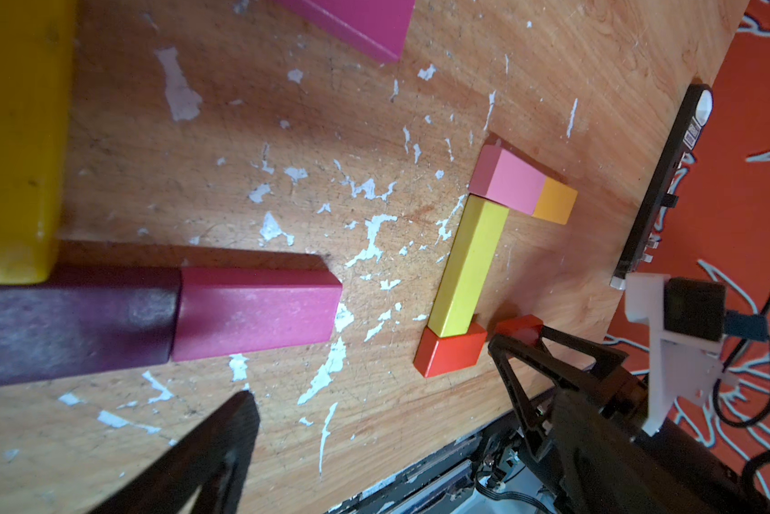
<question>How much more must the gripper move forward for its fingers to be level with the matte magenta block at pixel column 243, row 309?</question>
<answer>~1.1 inches</answer>
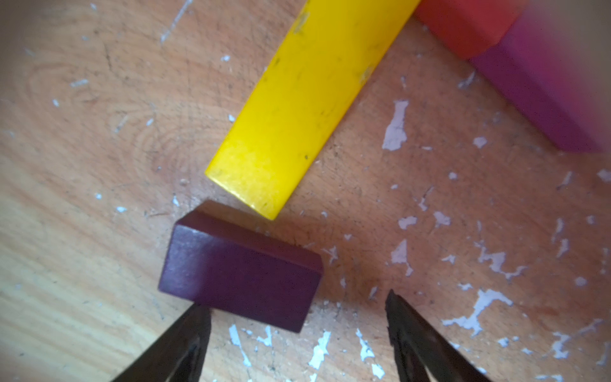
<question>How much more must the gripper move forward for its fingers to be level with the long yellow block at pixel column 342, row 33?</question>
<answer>~0.9 inches</answer>
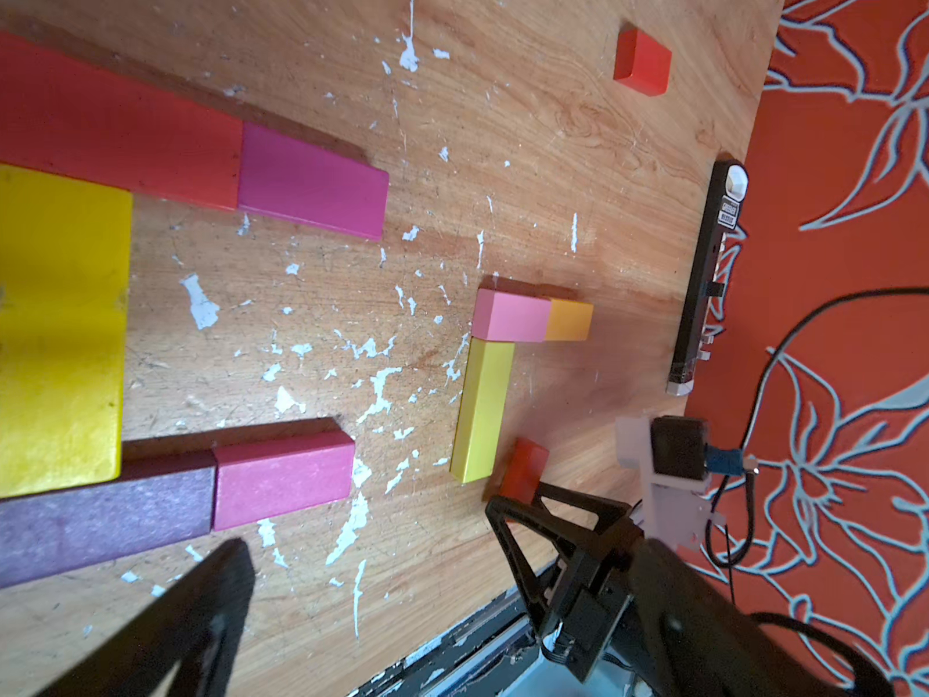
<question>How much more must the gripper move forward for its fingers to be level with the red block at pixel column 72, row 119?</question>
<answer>~2.3 inches</answer>
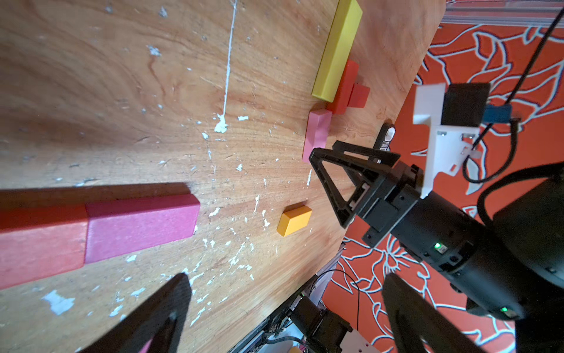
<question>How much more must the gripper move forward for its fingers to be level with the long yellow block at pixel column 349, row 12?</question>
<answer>~6.8 inches</answer>
